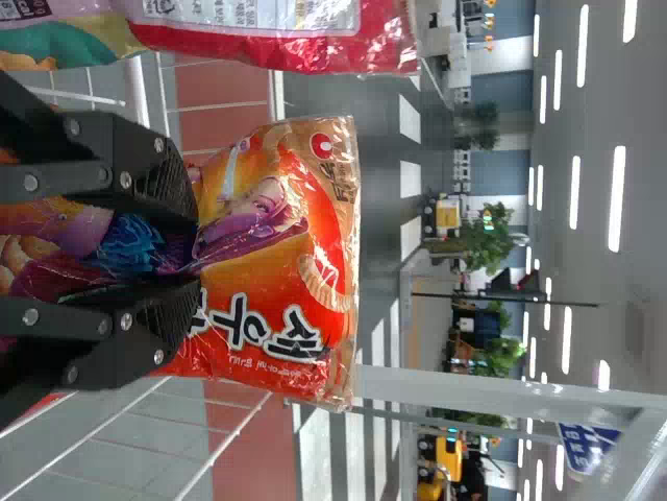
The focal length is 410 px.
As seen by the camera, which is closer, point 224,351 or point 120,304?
point 120,304

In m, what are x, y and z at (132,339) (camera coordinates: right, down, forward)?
(-0.067, 0.030, 0.133)

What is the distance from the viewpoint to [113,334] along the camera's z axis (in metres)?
0.125

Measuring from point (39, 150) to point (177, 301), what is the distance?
65 mm

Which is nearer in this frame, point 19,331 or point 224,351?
point 19,331

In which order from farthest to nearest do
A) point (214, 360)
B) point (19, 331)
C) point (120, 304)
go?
point (214, 360), point (120, 304), point (19, 331)

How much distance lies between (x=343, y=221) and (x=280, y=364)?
0.204ft

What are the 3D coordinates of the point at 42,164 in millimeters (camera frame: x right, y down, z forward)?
(-75, -21, 103)

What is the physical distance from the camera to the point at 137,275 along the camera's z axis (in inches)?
6.28

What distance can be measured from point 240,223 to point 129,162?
45 mm

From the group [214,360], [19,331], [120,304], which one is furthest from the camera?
[214,360]

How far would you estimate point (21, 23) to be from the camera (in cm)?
14.4

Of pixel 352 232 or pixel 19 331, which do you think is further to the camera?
pixel 352 232

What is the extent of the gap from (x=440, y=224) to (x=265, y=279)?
22.133 feet

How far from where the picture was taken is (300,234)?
6.19 inches

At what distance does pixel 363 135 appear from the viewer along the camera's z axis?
380.3 cm

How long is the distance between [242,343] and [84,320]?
59 mm

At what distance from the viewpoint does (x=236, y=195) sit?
164mm

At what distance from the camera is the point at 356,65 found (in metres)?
0.200

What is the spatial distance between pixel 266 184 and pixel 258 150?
19 millimetres

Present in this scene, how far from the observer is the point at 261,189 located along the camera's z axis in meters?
0.162

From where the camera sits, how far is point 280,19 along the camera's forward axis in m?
0.171

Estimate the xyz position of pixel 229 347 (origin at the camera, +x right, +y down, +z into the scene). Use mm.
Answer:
(-42, 39, 161)
